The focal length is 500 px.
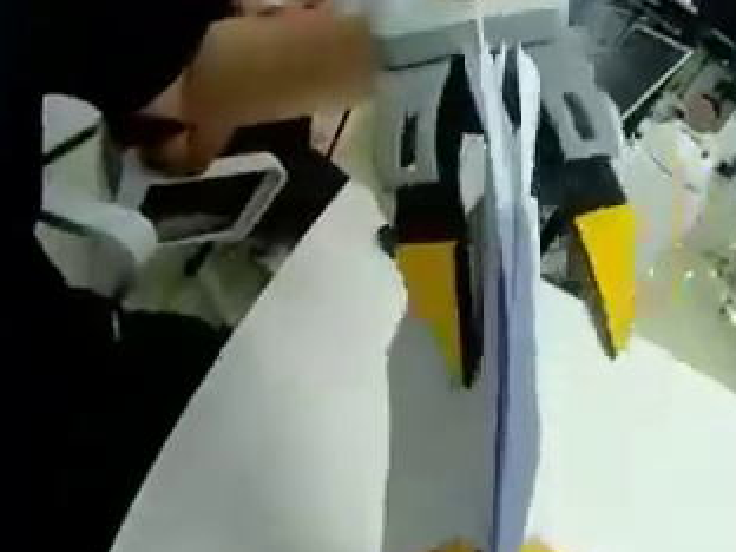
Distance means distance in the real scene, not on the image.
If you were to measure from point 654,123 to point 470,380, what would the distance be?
213.4cm

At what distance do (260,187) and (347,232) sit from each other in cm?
52.3

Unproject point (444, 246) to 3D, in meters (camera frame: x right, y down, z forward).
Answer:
(0.025, -0.010, 0.159)

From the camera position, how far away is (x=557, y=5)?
0.502 feet

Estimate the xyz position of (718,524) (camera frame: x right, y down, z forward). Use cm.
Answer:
(40.4, 29.7, 42.6)

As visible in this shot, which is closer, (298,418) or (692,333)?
(298,418)

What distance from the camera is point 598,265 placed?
0.492 ft

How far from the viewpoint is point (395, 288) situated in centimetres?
53.5

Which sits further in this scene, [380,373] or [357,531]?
[380,373]

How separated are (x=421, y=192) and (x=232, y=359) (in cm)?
27.7

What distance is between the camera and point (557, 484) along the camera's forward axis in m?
0.41

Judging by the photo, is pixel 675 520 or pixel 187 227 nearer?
pixel 675 520

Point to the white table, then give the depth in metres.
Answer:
[720,484], 0.478 metres

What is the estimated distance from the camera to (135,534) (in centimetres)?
26.5

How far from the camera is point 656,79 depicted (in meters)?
0.58

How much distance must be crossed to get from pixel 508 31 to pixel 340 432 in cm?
31.2

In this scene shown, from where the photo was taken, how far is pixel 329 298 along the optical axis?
48.9 cm

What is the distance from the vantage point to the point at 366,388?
42.3 cm
